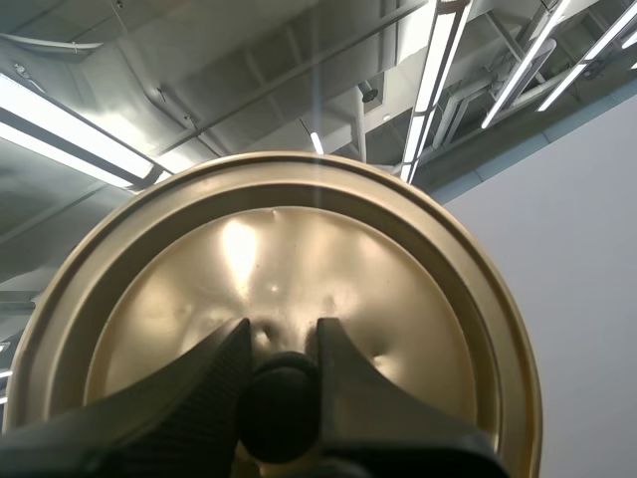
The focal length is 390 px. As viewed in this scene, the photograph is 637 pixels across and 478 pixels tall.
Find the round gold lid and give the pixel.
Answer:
(300,259)

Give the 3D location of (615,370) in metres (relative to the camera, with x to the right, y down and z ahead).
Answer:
(0.262, 0.122, 0.346)

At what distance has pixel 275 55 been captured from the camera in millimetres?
1610

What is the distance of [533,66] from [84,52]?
2.49 m

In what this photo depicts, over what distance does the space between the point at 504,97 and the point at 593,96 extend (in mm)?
1337

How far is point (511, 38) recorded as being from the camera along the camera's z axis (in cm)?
229.3

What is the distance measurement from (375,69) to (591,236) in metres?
1.81

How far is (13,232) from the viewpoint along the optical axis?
1.90m

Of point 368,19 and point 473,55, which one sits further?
point 473,55

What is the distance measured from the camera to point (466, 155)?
3650mm

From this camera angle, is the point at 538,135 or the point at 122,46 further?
the point at 538,135

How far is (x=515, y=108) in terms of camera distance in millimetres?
3279

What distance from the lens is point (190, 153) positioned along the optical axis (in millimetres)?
1920

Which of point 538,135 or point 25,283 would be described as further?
point 538,135

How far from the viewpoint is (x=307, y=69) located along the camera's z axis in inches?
68.93

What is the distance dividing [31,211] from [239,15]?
1.35 metres

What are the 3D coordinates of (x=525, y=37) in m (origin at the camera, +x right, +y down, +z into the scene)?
(1.262, -1.258, 2.418)

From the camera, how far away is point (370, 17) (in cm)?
163.0
